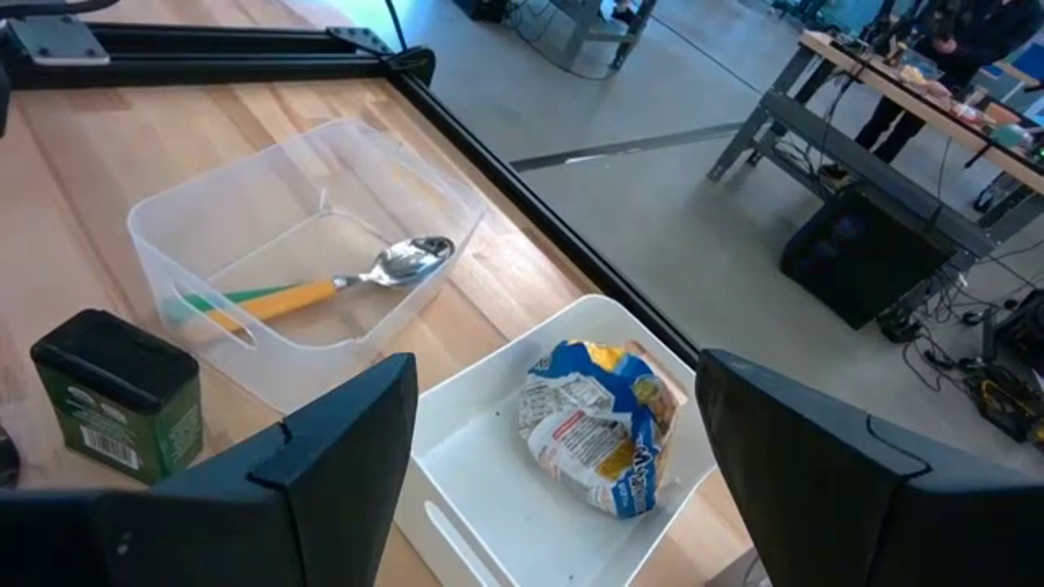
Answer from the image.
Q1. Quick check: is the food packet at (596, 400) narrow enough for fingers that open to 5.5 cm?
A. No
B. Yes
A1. A

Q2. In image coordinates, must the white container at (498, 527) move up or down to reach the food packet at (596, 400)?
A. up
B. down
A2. A

